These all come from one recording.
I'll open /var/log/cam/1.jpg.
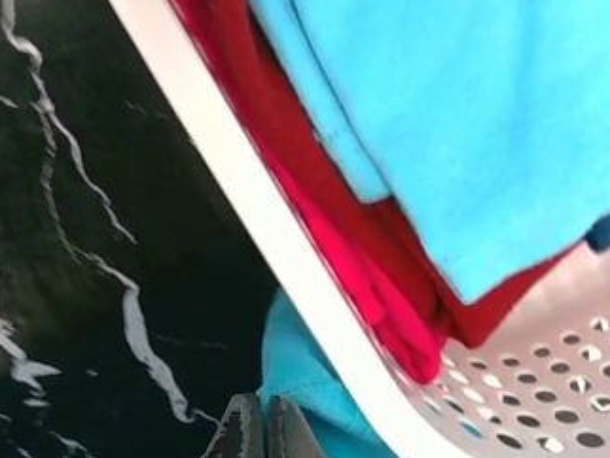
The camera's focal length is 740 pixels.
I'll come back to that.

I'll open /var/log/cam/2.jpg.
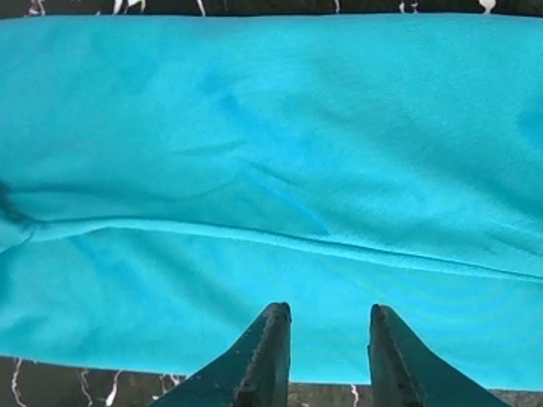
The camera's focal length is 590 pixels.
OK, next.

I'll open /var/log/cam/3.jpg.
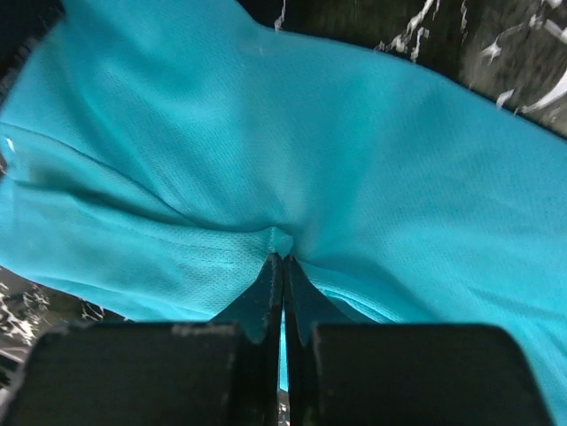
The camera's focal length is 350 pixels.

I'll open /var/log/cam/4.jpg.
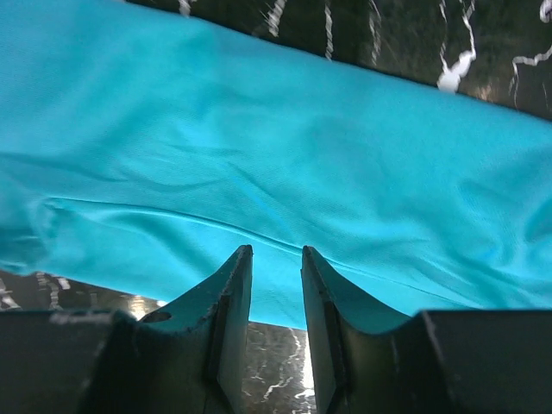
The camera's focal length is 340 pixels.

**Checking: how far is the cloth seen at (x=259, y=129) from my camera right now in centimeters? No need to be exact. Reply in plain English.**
The depth is 20 centimetres.

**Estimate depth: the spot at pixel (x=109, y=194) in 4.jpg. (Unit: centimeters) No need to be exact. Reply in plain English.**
Its depth is about 21 centimetres.

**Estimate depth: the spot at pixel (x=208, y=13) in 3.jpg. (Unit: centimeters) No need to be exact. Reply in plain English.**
Maybe 12 centimetres.

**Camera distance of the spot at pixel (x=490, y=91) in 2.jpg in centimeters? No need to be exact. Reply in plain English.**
It's about 26 centimetres away.

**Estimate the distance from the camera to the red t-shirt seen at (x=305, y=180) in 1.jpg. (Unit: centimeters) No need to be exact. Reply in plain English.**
It's 17 centimetres away.

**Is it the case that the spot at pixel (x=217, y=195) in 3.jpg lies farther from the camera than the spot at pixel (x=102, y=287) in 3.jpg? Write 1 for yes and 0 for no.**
0

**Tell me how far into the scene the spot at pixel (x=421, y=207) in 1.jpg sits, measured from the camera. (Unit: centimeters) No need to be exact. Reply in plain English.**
Roughly 17 centimetres.

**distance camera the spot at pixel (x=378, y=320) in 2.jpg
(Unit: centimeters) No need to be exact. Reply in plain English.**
It's about 13 centimetres away.

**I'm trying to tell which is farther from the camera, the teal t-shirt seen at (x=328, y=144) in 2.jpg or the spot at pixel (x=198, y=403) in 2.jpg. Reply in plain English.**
The more distant is the teal t-shirt seen at (x=328, y=144) in 2.jpg.

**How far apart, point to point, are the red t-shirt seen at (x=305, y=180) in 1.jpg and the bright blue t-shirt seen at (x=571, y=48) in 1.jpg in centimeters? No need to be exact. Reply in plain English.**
7 centimetres or so.

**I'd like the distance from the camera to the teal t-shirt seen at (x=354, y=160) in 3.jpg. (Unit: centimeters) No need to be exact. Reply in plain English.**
The camera is 13 centimetres from the teal t-shirt seen at (x=354, y=160) in 3.jpg.

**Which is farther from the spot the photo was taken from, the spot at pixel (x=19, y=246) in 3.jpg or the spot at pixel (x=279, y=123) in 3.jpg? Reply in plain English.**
My answer is the spot at pixel (x=19, y=246) in 3.jpg.

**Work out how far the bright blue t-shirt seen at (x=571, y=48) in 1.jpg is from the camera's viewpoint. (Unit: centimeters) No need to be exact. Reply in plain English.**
About 18 centimetres.

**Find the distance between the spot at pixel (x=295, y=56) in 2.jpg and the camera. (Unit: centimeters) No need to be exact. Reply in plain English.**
Looks like 29 centimetres.

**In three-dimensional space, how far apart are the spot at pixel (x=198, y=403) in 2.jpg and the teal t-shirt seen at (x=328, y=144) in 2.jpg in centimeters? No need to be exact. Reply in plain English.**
About 21 centimetres apart.

